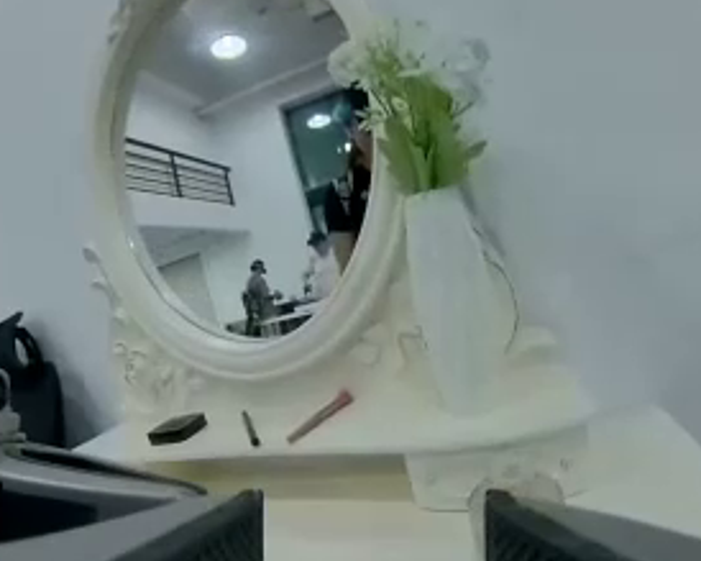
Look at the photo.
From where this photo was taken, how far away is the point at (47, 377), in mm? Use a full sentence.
Along the camera's viewing axis, the point at (47, 377) is 722 mm out.
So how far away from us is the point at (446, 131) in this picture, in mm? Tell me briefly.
The point at (446, 131) sits 307 mm from the camera.
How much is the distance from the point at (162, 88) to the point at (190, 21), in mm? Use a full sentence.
The straight-line distance between the point at (162, 88) and the point at (190, 21) is 116 mm.
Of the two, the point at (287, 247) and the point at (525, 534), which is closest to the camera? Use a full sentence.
When the point at (287, 247) and the point at (525, 534) are compared by distance to the camera, the closer is the point at (525, 534).
